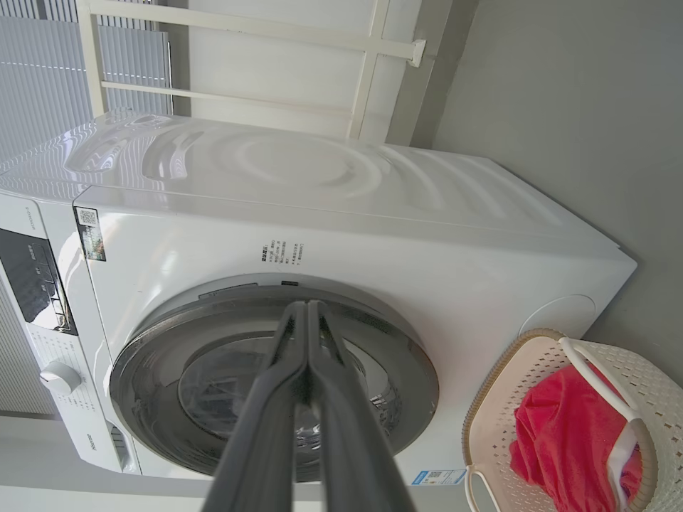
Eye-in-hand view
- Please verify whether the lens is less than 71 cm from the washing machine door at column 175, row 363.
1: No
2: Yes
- 2: Yes
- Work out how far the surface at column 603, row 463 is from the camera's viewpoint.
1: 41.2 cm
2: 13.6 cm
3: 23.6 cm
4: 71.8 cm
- 1: 41.2 cm
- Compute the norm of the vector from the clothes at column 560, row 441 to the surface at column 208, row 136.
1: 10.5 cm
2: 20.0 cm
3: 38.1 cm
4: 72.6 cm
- 4: 72.6 cm
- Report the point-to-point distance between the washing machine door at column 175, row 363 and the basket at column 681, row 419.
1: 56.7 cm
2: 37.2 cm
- 1: 56.7 cm
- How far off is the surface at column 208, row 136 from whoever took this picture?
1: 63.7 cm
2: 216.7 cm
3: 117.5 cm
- 1: 63.7 cm
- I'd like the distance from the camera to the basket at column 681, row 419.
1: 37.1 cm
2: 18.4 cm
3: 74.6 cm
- 1: 37.1 cm
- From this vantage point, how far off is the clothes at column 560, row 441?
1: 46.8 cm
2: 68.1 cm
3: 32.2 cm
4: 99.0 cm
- 1: 46.8 cm
